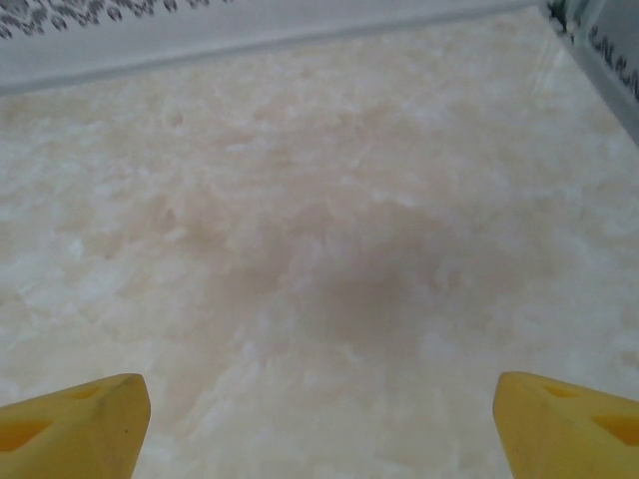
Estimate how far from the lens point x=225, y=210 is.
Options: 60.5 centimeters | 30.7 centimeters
30.7 centimeters
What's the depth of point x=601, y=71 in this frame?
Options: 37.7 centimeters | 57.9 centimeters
37.7 centimeters
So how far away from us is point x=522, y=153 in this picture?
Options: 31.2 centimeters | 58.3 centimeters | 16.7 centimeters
31.2 centimeters
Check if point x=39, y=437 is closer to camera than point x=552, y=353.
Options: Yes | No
Yes
